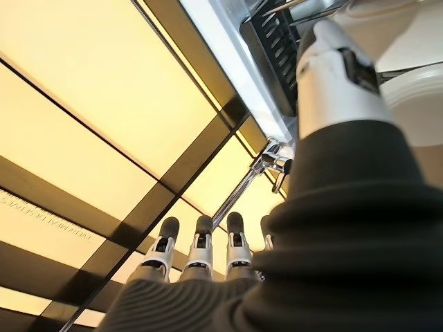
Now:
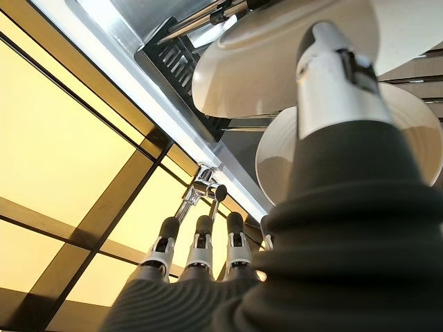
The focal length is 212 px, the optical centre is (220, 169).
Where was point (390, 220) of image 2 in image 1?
on the gripper
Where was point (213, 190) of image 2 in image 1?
[281, 163]
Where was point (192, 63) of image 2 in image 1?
[287, 35]
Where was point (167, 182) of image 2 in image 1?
[239, 151]
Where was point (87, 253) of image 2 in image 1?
[171, 198]
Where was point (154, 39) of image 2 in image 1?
[261, 11]
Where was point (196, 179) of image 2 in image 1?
[265, 152]
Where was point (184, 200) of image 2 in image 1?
[251, 169]
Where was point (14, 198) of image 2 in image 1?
[129, 143]
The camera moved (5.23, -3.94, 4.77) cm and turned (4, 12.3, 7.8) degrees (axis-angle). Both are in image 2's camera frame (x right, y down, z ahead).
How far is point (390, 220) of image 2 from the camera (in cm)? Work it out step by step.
Same point in image 1: it moves with the camera, so can't triangulate
Estimated depth ≈ 4.8 cm
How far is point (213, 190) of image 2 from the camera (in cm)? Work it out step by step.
Same point in image 1: (281, 163)
Lens distortion: small
Corrected for the turn = (281, 163) rotated by (-4, -12.3, -7.8) degrees = (234, 173)
Parallax in x = 234 − 213 = 21 px
Pixels from centre = 234 − 220 = 14 px
Depth = (focal length × move right − pixels from centre × move ahead) ÷ parallax = (212 × 5.23 − 14 × 4.77) ÷ 21 = (1108.76 − 66.78) ÷ 21 = 1041.98 ÷ 21 = 49.6 cm
